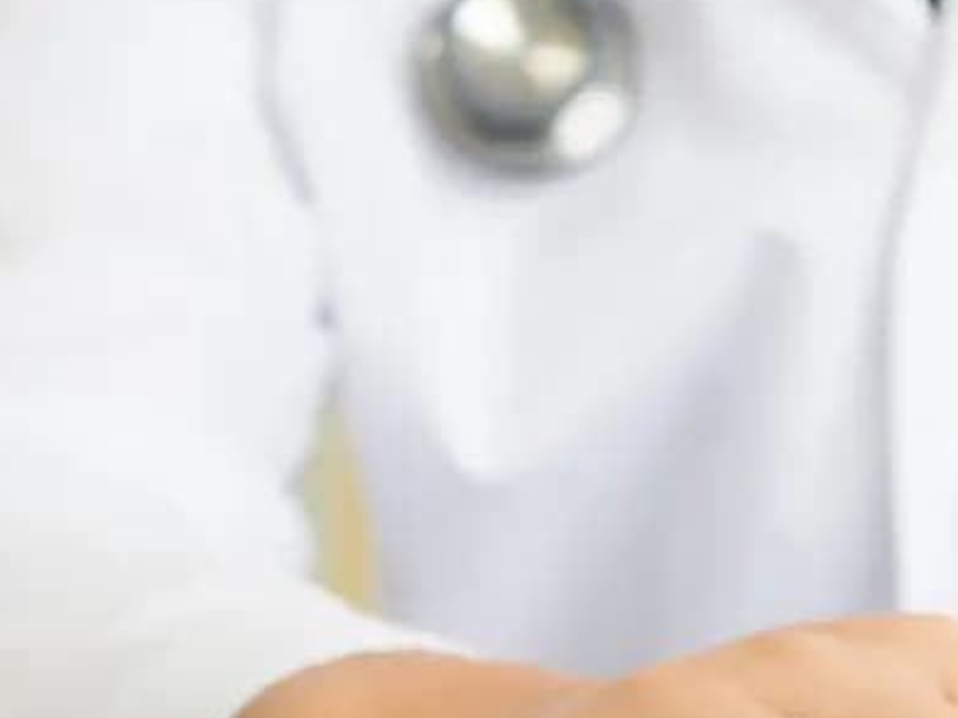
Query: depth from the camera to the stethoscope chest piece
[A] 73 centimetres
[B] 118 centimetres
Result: A
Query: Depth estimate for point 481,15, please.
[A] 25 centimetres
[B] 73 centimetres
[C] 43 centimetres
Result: B
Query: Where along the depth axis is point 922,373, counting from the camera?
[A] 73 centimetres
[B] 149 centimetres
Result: A
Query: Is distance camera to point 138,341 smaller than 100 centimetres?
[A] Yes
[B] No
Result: A
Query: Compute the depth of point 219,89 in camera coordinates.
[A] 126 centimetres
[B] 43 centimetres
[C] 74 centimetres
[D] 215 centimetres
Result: C
